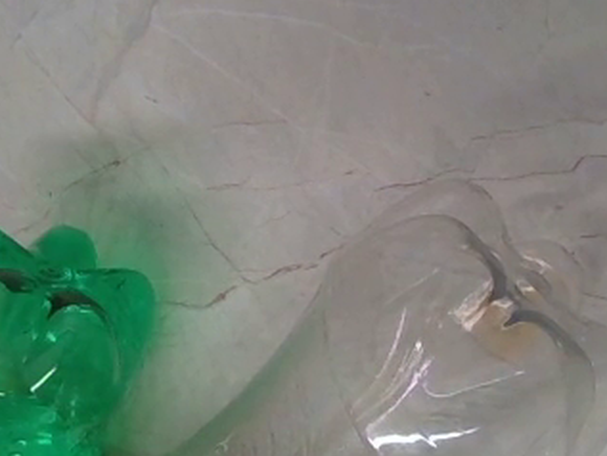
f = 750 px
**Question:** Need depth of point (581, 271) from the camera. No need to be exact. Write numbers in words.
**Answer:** sixteen centimetres

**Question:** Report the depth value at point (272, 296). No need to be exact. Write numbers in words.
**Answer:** twenty-one centimetres

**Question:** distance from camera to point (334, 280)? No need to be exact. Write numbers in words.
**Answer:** nineteen centimetres

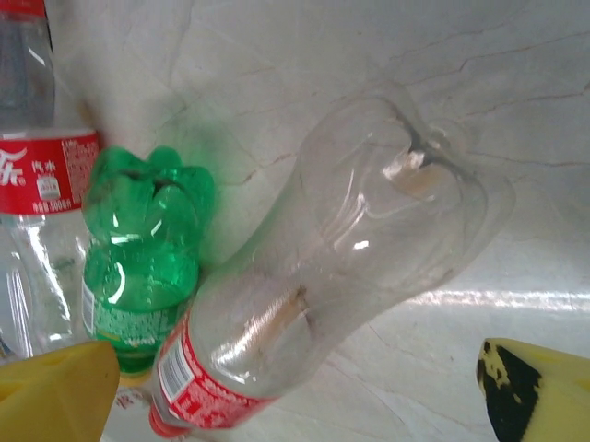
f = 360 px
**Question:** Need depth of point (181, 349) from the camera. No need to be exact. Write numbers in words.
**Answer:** fifteen centimetres

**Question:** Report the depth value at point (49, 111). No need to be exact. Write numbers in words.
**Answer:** twenty-five centimetres

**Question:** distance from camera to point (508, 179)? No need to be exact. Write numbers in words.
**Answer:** twelve centimetres

